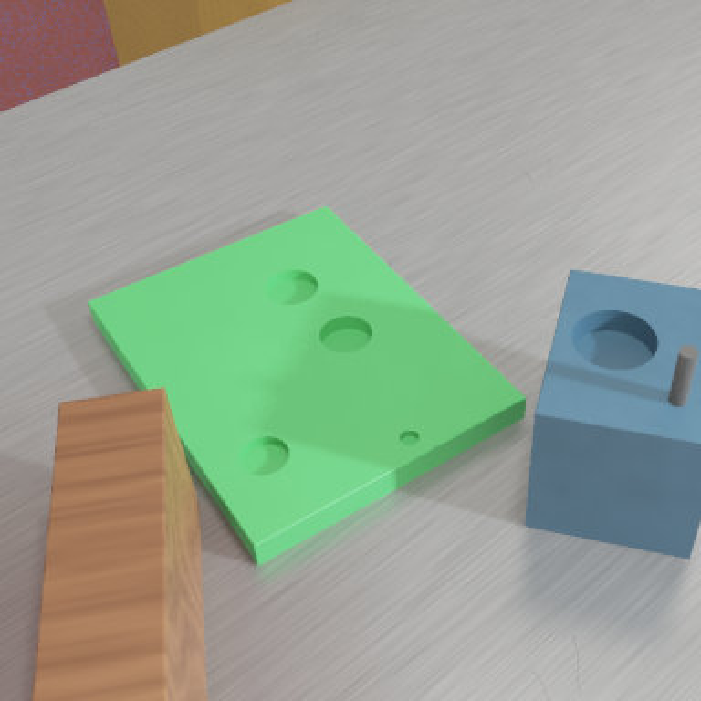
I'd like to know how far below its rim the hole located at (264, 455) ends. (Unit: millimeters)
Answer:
6 mm
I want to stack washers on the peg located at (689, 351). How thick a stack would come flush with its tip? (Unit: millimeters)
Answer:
26 mm
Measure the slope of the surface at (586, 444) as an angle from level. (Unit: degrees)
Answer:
90 degrees
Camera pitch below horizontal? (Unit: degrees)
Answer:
44 degrees
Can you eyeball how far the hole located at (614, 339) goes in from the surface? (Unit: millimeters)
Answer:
12 mm
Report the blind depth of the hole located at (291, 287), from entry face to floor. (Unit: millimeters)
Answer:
6 mm
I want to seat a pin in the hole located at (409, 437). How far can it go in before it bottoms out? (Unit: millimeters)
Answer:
4 mm
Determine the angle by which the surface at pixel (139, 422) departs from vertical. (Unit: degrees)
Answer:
90 degrees
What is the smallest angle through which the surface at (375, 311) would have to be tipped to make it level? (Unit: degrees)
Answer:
0 degrees
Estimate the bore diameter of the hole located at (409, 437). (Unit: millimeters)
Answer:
9 mm
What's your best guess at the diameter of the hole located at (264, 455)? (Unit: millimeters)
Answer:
22 mm
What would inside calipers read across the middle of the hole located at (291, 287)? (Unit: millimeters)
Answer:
27 mm
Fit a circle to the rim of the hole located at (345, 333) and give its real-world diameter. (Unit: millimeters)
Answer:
26 mm
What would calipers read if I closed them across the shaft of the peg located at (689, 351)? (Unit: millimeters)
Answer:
7 mm
